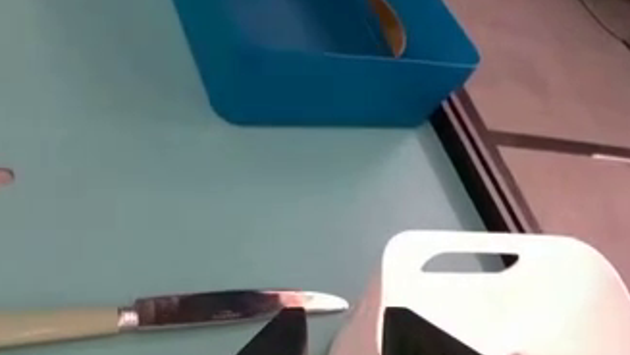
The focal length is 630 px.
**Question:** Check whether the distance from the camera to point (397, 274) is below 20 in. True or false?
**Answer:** True.

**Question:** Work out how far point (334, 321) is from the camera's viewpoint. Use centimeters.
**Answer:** ~33 cm.

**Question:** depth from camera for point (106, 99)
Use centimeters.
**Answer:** ~38 cm.

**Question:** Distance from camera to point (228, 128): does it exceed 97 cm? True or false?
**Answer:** False.

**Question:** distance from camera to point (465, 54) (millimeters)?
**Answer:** ~460 mm.

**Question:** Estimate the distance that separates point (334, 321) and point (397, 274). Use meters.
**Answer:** ~0.06 m.

